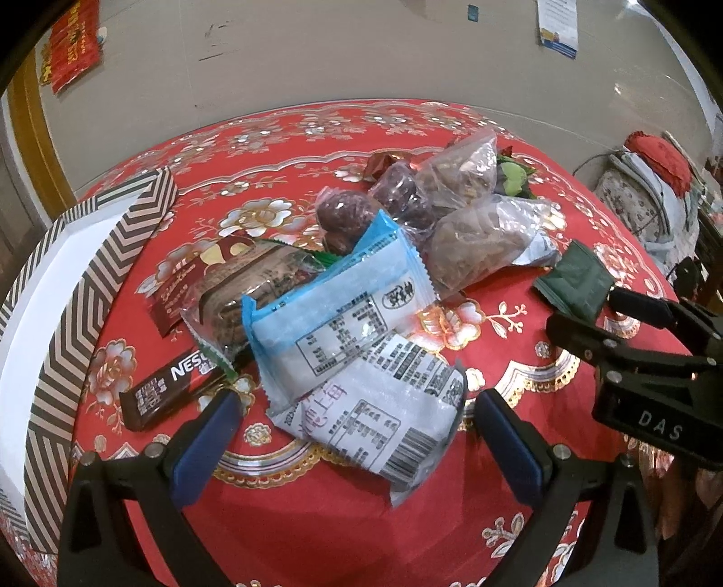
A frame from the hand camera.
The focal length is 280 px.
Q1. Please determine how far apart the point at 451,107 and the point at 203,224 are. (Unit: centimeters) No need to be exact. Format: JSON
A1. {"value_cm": 55}

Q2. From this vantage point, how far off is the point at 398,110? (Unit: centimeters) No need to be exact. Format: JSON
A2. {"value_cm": 39}

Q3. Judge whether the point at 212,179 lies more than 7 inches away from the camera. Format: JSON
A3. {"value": true}

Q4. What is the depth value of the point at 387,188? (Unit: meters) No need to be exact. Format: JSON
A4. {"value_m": 0.15}

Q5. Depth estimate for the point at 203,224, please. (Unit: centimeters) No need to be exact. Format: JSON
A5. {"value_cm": 19}

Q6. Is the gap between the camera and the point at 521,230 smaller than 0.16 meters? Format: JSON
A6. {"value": true}

